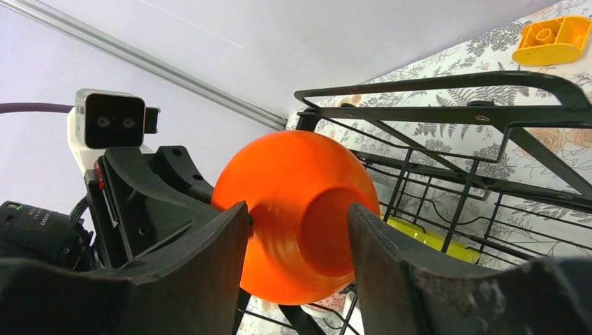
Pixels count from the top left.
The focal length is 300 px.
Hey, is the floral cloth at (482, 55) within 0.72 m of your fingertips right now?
Yes.
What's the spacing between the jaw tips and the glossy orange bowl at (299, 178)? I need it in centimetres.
Roughly 1.5 cm.
